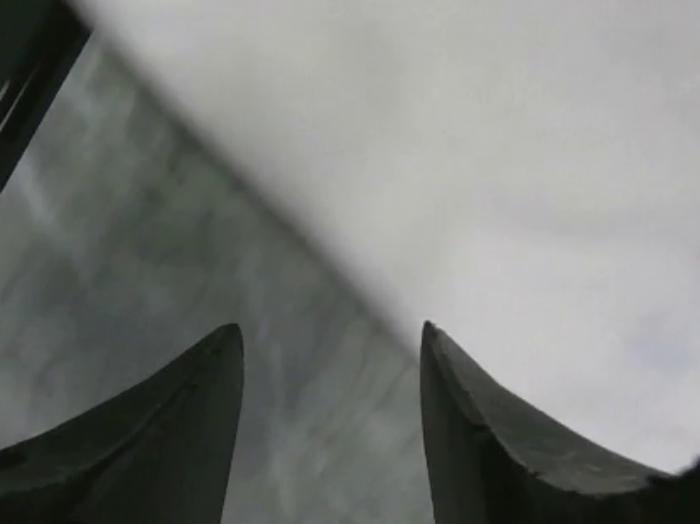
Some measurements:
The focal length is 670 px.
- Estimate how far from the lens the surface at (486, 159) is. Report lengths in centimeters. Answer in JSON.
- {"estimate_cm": 16.2}
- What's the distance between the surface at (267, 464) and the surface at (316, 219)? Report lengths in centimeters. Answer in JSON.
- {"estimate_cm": 8.0}
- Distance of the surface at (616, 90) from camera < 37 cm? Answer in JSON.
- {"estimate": true}
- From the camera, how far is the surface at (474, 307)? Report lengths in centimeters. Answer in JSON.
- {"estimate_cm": 18.3}
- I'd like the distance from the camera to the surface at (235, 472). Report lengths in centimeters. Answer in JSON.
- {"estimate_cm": 19.7}
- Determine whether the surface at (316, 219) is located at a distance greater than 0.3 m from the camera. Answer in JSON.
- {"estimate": false}
